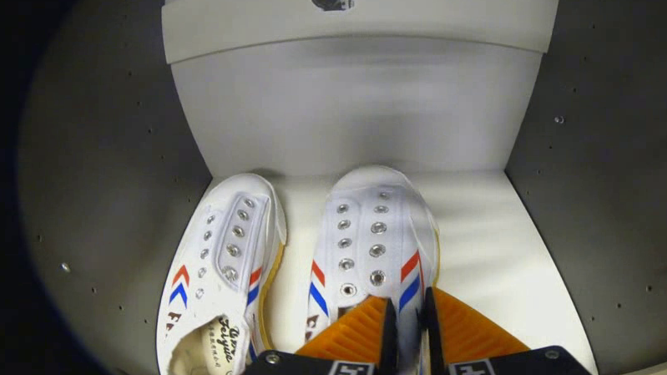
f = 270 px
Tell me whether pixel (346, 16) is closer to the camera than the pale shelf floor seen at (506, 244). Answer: yes
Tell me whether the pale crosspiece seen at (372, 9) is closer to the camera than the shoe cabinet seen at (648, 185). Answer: no
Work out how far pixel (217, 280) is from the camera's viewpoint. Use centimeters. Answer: 14.6
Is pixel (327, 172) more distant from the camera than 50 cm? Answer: no
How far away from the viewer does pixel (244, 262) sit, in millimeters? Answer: 161
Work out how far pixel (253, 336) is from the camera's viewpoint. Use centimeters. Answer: 13.2
